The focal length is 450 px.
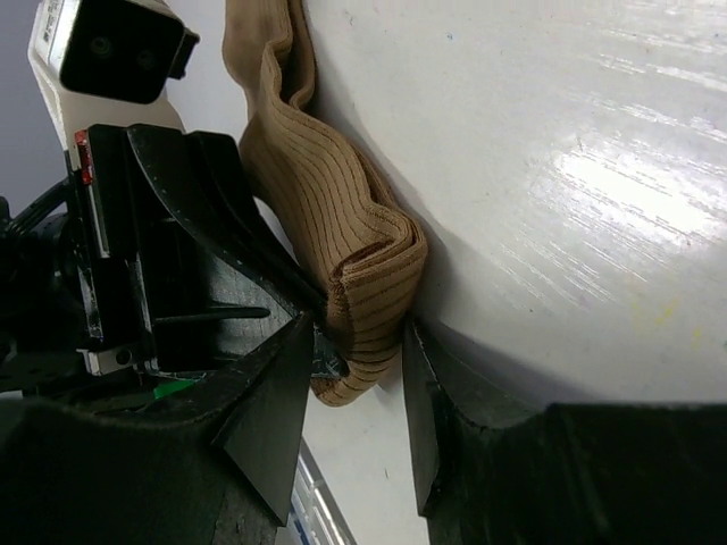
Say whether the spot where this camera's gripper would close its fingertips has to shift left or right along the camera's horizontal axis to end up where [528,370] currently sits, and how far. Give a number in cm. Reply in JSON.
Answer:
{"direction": "right", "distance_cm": 4.4}

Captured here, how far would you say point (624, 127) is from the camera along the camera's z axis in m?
0.08

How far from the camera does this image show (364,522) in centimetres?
22.2

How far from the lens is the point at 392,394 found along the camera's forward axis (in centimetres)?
17.2

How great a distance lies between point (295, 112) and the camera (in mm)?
162

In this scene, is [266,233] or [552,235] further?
[266,233]

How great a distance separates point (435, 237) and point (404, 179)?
22 millimetres

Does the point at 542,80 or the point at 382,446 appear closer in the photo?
the point at 542,80

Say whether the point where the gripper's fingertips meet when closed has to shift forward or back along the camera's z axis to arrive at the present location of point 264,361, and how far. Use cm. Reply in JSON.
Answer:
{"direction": "back", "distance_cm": 5.1}

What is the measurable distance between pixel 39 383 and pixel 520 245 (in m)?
0.29

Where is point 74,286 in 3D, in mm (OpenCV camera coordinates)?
(-137, 8, 203)

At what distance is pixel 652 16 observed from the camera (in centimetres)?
7.2

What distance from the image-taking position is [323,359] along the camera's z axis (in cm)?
15.2

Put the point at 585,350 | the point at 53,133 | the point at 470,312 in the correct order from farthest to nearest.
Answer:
1. the point at 53,133
2. the point at 470,312
3. the point at 585,350

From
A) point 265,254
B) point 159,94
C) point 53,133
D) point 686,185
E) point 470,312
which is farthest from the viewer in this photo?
point 53,133

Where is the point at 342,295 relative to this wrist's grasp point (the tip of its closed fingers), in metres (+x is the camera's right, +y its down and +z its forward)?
(-0.003, -0.011, -0.019)

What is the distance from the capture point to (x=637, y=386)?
0.282ft

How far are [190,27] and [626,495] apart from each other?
1.350 feet

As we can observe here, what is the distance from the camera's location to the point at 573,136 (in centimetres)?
8.9

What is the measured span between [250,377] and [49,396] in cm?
28.8

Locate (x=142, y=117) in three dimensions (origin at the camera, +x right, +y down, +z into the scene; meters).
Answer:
(-0.100, -0.067, 0.193)

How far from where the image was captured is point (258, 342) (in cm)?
16.7

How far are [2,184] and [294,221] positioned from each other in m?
0.53

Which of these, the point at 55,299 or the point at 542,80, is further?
the point at 55,299

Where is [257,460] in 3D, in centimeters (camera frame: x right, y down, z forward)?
(-2.1, 3.5, 8.1)

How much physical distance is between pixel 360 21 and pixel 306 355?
109mm

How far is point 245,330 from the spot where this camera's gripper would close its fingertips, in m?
0.05
